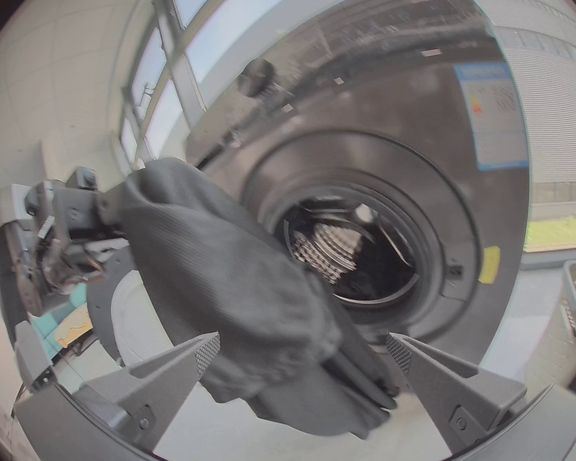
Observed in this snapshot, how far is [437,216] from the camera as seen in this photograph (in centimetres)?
17.4

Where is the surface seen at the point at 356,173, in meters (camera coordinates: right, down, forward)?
(0.086, -0.072, 0.214)

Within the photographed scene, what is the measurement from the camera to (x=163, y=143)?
1717mm

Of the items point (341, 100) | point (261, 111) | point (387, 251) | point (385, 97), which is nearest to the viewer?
point (385, 97)

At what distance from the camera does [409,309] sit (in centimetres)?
24.6

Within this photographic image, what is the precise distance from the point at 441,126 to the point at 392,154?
6.1 cm

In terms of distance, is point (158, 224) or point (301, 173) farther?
point (301, 173)

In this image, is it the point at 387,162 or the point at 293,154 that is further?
the point at 293,154

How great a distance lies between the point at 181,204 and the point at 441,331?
40.3 cm

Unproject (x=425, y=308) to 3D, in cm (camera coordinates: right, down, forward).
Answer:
(22.3, 12.4, 22.8)

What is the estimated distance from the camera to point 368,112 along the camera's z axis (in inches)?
6.53

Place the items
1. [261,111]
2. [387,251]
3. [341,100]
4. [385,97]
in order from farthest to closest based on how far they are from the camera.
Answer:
1. [387,251]
2. [261,111]
3. [341,100]
4. [385,97]

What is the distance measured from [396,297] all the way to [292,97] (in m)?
0.395

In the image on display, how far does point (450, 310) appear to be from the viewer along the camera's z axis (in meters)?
0.201

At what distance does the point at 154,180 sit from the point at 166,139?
218.5cm

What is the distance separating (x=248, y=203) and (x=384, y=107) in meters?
0.273

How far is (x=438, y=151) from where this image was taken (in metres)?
0.143

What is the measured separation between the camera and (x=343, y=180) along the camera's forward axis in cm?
22.7

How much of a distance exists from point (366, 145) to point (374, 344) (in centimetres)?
39.1

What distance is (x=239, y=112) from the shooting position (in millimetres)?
246

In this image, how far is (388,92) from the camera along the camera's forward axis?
0.143 meters

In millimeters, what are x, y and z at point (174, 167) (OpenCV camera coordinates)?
(-90, -51, 128)

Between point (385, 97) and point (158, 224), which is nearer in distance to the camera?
point (158, 224)
